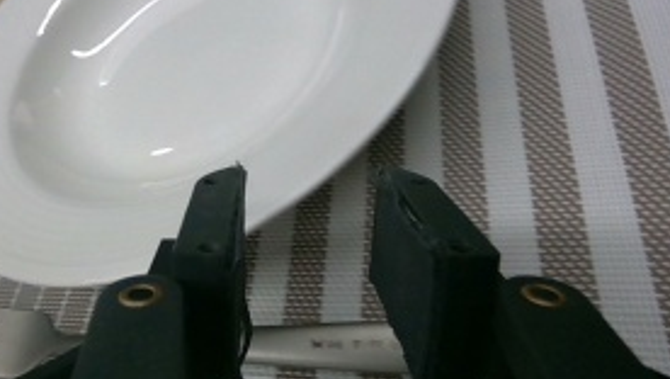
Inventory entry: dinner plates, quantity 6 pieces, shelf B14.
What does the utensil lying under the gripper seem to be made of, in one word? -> Metal
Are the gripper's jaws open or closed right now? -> They are open.
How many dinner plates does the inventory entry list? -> The entry lists 6 pieces.
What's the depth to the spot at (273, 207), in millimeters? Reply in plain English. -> 131 mm, roughly.
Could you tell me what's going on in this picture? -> A black two-jawed gripper is held over a striped woven mat, with a shiny white plate and a partly hidden metal utensil beneath it.
